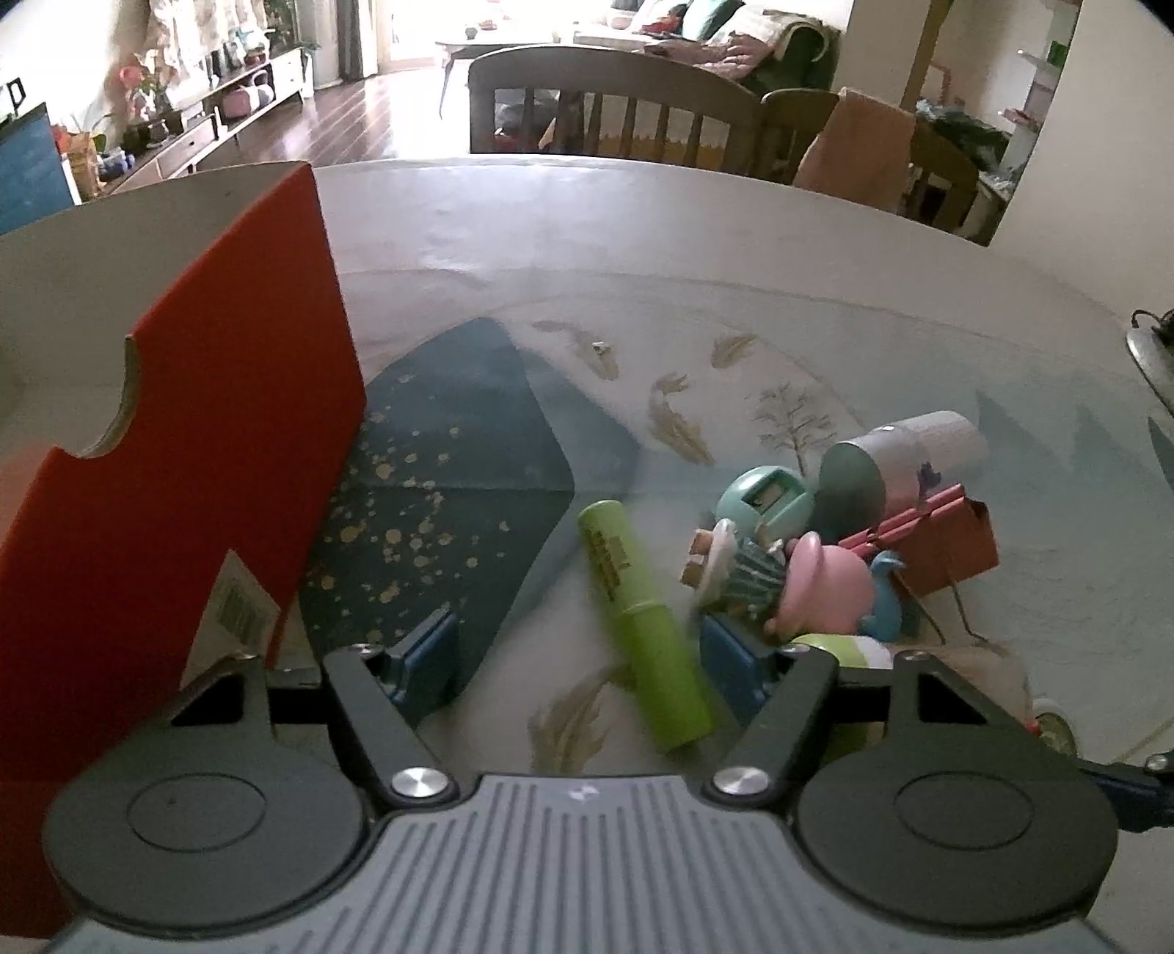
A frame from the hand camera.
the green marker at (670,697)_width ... 2 cm.
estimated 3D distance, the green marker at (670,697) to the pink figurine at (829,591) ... 6 cm.
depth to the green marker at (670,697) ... 15 cm.
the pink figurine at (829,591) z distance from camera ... 15 cm.
